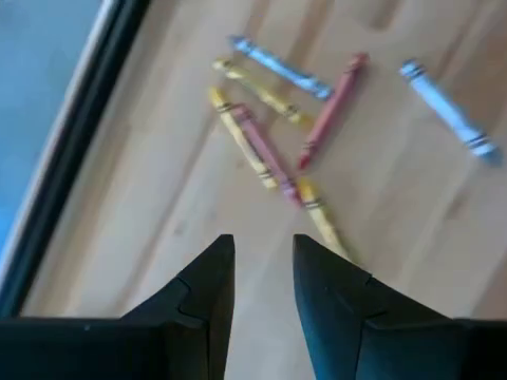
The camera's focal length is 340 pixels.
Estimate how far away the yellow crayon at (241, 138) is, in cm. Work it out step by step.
Real span ≈ 9.1 cm
Edges: (212, 88), (271, 188)
Span in the image = √((271 - 212)² + (188 - 88)²) = 116 px
Distance = focal length × real span / span in the image = 340 × 9.1 / 116 = 26.7 cm
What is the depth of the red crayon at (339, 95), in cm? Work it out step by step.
Real span ≈ 9.2 cm
Edges: (298, 167), (364, 53)
Span in the image = √((364 - 298)² + (167 - 53)²) = 132 px
Distance = focal length × real span / span in the image = 340 × 9.2 / 132 = 23.7 cm
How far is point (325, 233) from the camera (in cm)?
25.1
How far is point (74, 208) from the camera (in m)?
0.308
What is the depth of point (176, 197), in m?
0.282
